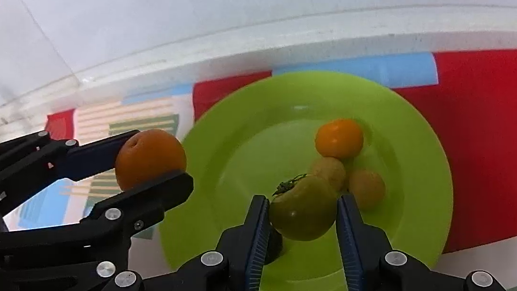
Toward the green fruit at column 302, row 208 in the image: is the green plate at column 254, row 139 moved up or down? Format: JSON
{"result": "down"}
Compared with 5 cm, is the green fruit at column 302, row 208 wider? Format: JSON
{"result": false}
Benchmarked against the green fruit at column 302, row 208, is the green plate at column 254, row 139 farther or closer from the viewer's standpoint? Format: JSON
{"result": "farther"}
